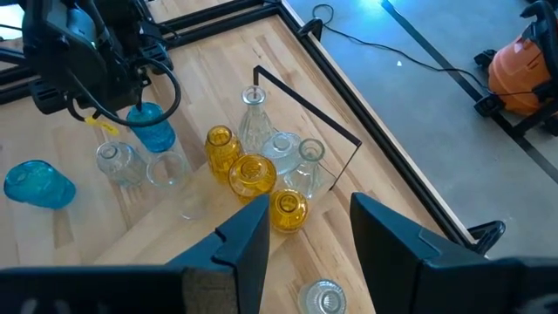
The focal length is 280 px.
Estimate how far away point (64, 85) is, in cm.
32.0
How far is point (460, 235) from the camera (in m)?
0.517
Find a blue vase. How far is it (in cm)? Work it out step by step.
Location: (37, 186)
Opposite edges: (35, 205), (45, 162)
Span in pixels = √((45 − 35)² + (205 − 162)²) = 44 px
True span ≈ 7.1 cm
Depth = focal length × true span ÷ span in pixels = 280 × 7.1 ÷ 44 = 45.2 cm
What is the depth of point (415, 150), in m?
1.592
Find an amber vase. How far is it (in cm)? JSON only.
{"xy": [223, 147], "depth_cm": 41.3}
